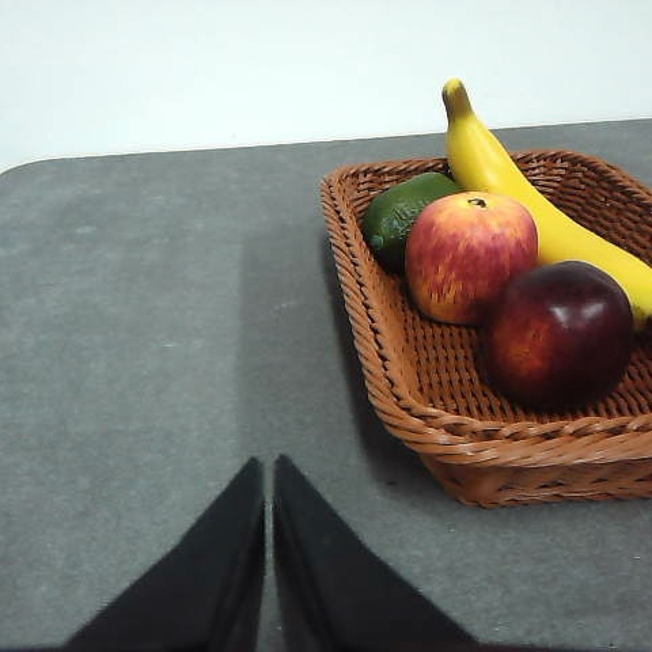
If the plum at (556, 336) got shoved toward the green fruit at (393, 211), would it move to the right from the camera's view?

no

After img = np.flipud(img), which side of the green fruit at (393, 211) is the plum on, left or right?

right

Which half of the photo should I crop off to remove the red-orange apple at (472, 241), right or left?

right

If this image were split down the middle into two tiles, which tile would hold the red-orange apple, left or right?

right

